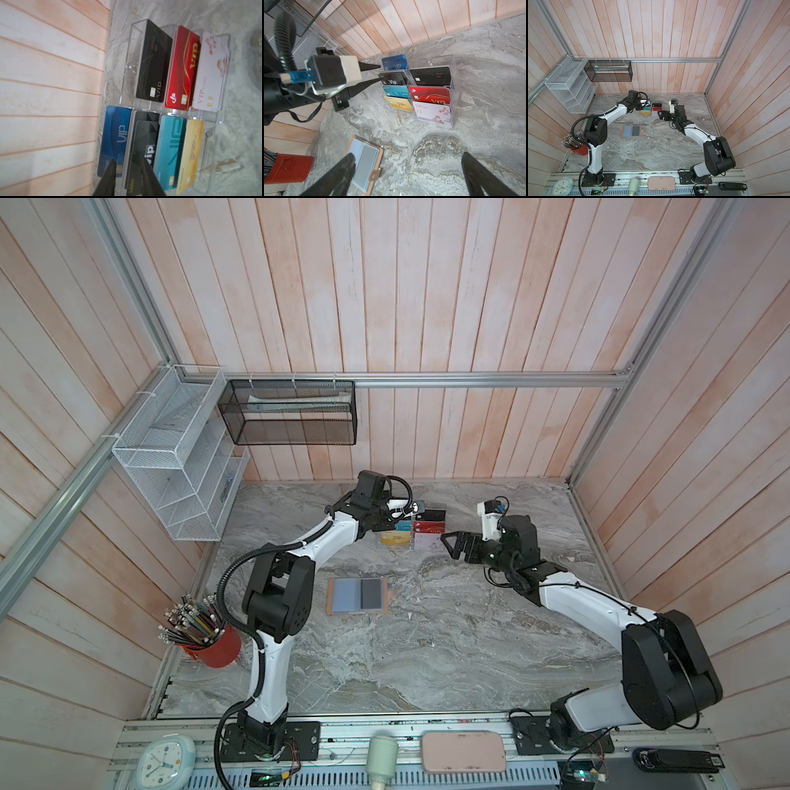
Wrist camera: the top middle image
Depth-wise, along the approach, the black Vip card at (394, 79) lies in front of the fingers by 21 centimetres.
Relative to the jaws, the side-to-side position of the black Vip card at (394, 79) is 3 centimetres to the left.
